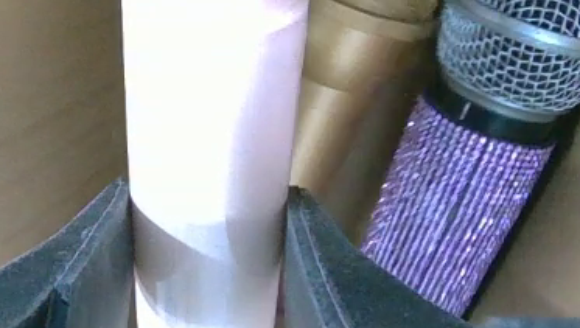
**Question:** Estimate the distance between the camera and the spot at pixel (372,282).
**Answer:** ~9.3 cm.

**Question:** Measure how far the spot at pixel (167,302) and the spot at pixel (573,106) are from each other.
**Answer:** ~11.3 cm.

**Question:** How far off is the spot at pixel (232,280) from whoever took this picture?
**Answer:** ~13.6 cm.

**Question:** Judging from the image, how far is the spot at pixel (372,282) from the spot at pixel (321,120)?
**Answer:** ~9.7 cm.

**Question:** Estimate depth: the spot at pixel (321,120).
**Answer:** ~18.5 cm.

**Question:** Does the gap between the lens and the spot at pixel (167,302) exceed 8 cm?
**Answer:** Yes.

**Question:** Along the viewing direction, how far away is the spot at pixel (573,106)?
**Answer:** ~17.8 cm.

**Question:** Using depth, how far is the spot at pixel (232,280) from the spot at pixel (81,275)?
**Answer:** ~4.8 cm.

